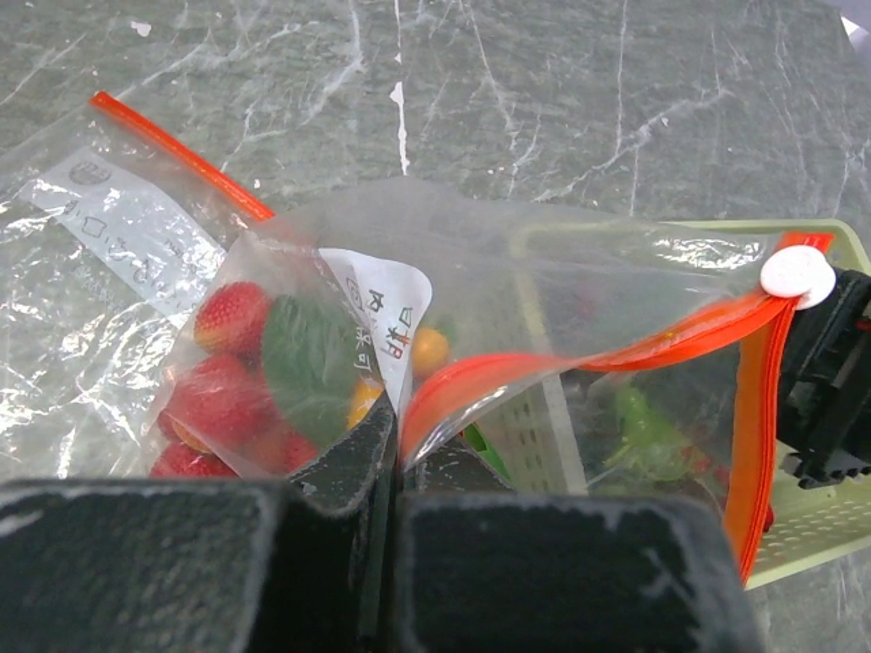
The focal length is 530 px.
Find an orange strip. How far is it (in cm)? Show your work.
Location: (138, 123)
Edge pixels: (95, 95), (270, 218)
Span in pixels = sqrt((270 - 95)^2 + (218 - 95)^2) = 214 px
Real span: about 13.2 cm
Distance from the camera = focal length * real span / span in pixels = 530 * 13.2 / 214 = 32.7 cm
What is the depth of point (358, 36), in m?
0.411
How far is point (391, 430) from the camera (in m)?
0.106
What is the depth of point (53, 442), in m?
0.259
